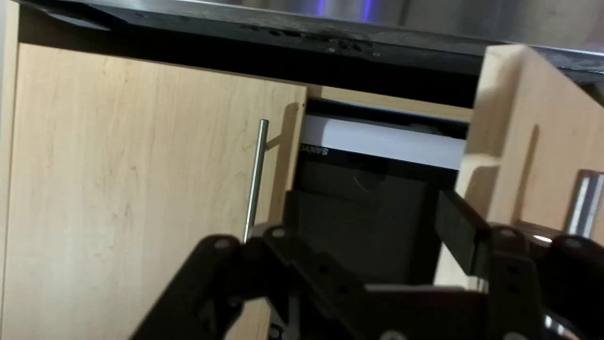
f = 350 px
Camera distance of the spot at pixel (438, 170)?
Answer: The camera is 46.6 cm from the spot at pixel (438, 170).
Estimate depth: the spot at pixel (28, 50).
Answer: About 47.2 cm from the camera.
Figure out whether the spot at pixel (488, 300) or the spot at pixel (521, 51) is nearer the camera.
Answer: It looks like the spot at pixel (488, 300) is nearer.
